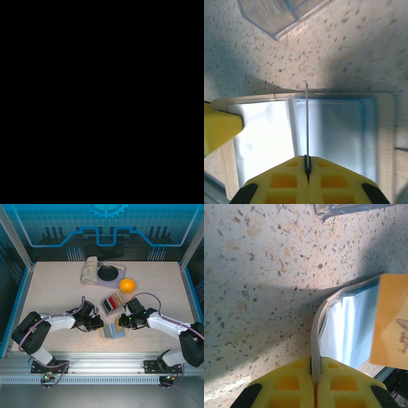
What lateral correction lines the TCP up with the gold card near column 403, row 323? A rough figure will do.
right 69 millimeters
Say the depth of the gold card near column 403, row 323. A rough figure will do.
131 millimeters
